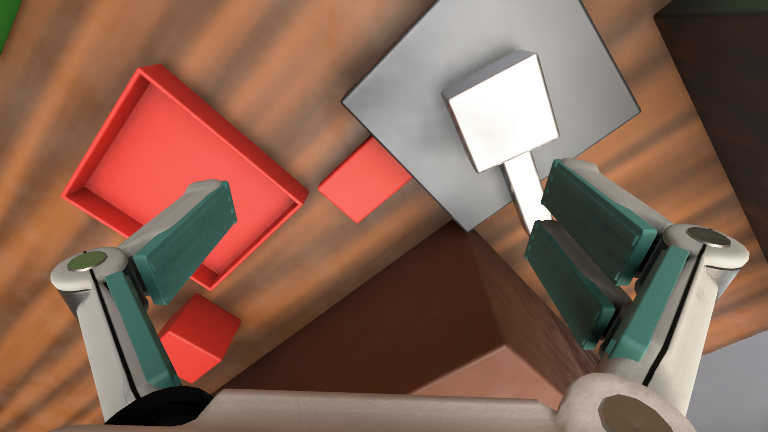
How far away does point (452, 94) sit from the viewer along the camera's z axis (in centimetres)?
15.7

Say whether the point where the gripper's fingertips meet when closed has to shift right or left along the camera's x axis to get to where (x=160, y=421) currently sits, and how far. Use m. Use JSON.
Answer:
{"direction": "left", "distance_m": 0.034}

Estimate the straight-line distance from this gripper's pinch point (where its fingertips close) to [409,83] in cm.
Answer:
8.3

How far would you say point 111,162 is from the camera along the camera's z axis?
0.23m

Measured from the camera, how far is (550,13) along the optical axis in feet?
0.52

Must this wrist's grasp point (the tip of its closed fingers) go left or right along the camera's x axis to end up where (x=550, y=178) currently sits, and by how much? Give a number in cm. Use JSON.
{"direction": "right", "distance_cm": 6.0}

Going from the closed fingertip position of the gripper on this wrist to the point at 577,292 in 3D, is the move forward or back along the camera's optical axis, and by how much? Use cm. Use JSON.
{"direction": "back", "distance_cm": 2.8}

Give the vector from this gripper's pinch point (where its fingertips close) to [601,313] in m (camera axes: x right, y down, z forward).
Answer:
(0.061, 0.032, -0.038)

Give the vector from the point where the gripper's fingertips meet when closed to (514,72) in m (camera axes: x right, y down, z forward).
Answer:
(0.059, -0.061, 0.018)

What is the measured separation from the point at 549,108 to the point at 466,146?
41 millimetres

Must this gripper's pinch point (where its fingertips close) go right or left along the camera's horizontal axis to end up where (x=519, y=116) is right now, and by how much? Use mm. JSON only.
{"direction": "right", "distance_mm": 65}

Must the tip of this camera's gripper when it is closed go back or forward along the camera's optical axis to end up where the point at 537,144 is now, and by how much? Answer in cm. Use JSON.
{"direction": "forward", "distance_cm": 3.5}

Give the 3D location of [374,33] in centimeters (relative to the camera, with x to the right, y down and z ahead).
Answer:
(-0.6, -10.7, 19.2)

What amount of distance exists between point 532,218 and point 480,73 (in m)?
0.09

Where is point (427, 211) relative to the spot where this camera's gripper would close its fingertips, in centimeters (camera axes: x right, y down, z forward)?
(3.3, 0.1, 12.1)

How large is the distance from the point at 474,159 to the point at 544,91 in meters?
0.04

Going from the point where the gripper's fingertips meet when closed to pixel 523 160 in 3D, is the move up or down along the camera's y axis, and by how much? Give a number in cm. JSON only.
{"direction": "up", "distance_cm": 2.5}

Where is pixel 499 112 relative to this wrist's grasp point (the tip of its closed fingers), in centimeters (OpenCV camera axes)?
(5.5, -4.6, 2.7)

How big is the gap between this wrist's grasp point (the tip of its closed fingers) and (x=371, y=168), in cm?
9.6

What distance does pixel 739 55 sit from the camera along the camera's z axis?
5.95 inches
